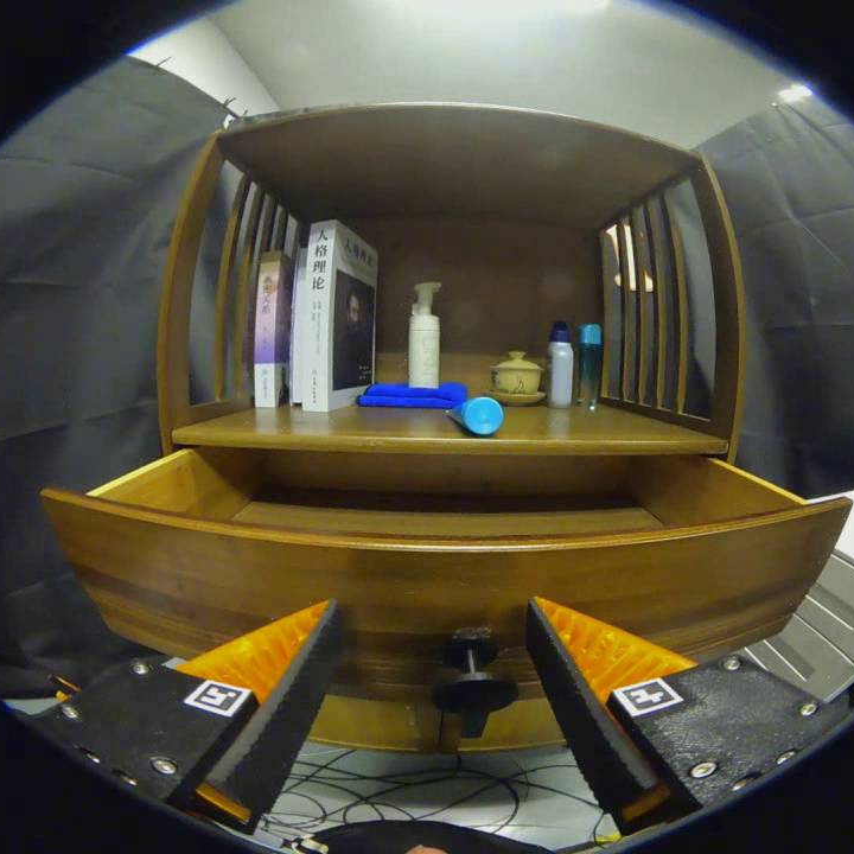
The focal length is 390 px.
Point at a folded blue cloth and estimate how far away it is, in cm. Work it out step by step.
Position in the image: (412, 394)
Endpoints: (361, 395), (467, 395)
Size in the image = 467 - 361 = 106 px
True size ~ 13.9 cm
Distance = focal length * true size / size in the image = 390 * 13.9 / 106 = 51.1 cm
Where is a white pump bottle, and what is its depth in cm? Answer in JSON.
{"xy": [424, 337], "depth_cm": 52.1}
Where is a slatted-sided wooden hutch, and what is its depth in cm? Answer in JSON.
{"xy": [447, 155], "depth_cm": 34.9}
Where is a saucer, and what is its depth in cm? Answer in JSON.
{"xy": [517, 400], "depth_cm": 52.3}
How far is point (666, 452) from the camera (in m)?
0.303
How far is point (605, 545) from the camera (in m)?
0.137
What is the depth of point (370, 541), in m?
0.139
